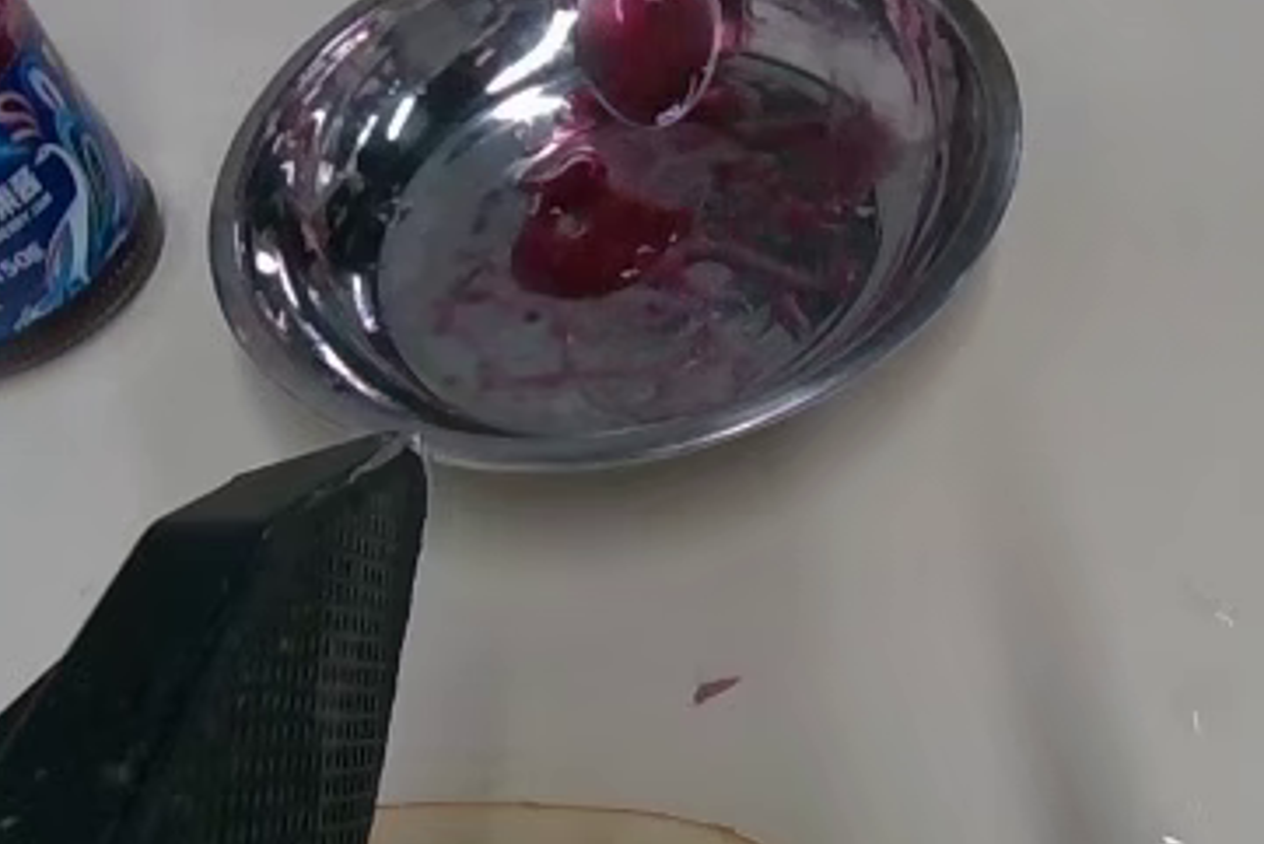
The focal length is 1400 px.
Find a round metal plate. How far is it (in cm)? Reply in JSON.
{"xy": [407, 274], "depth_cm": 25.9}
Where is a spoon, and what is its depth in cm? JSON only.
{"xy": [646, 12], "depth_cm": 26.3}
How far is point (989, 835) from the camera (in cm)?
18.5
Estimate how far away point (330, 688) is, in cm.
8.2
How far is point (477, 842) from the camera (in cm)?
18.7
